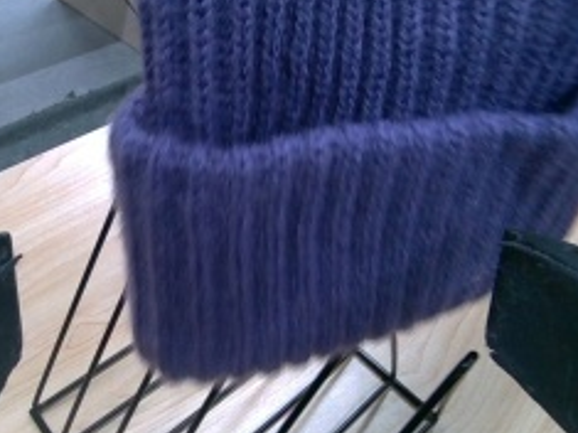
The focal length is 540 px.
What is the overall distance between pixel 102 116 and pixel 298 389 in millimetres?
1300

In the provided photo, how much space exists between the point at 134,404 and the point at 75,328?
0.395ft

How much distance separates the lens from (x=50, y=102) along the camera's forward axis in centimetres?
145.5

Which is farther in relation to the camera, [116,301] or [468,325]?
[468,325]

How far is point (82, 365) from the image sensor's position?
12.74 inches

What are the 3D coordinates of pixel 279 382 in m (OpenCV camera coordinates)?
(-0.007, 0.106, 0.343)

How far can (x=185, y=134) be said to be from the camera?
9.8 centimetres

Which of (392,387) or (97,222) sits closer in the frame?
(392,387)

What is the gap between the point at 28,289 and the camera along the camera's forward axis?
0.35 m

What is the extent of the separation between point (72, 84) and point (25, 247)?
130.5 cm

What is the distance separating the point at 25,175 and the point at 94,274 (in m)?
0.13

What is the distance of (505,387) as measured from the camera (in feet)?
1.23

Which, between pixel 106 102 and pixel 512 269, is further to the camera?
pixel 106 102

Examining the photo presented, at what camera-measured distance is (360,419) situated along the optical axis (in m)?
0.34

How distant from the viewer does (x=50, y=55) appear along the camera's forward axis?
1.62 metres

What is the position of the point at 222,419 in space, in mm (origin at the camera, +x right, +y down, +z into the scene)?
(-40, 122, 317)

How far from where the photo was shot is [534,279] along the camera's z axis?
82 mm
